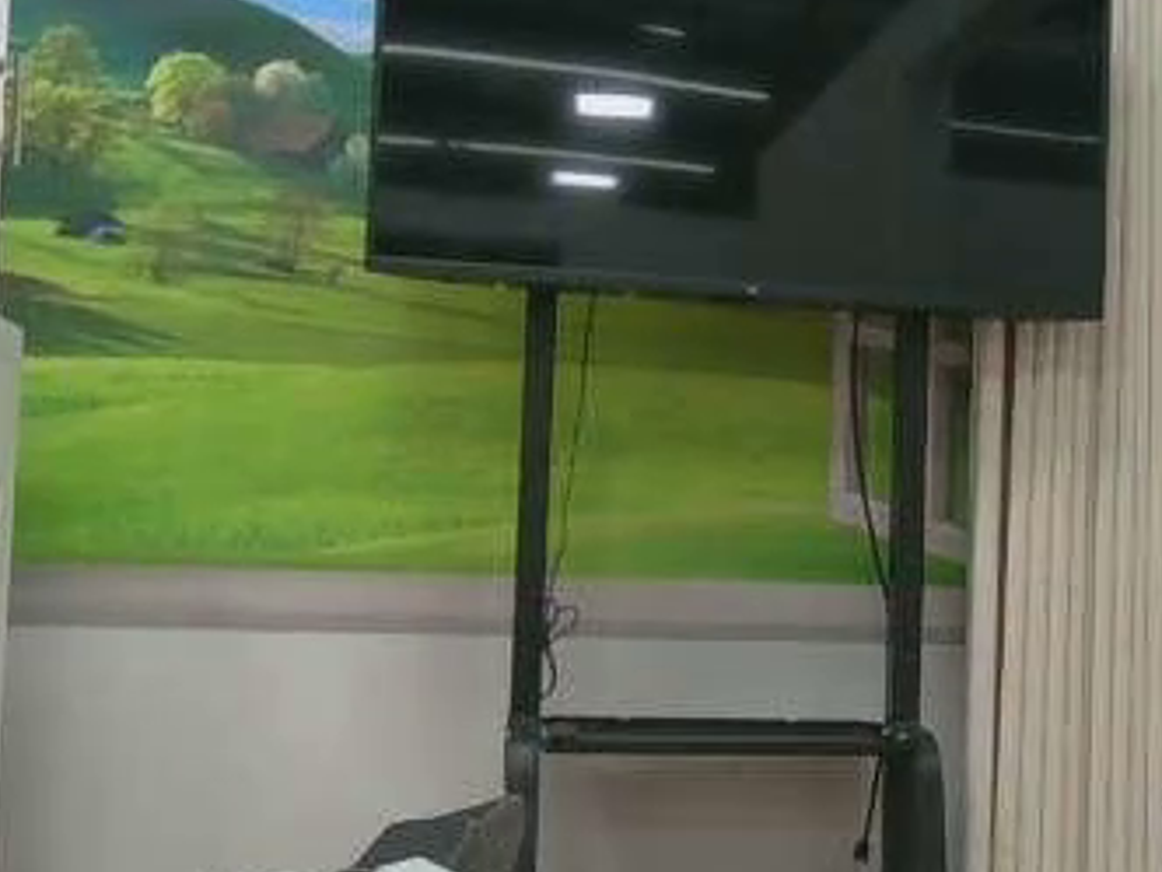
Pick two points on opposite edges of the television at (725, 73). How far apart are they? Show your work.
Physical size ~ 95.1 cm
Edges: (375, 48), (1108, 101)
Apparent size = sqrt((1108 - 375)**2 + (101 - 48)**2) = 735 px
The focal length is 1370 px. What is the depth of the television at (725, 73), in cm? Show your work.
Distance from the camera = focal length * physical size / apparent size = 1370 * 95.1 / 735 = 177.3 cm
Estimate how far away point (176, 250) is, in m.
1.886
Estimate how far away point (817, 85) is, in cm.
176.9
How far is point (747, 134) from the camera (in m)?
1.753
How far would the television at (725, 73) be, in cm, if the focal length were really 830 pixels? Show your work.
Distance from the camera = focal length * physical size / apparent size = 830 * 95.1 / 735 = 107.4 cm
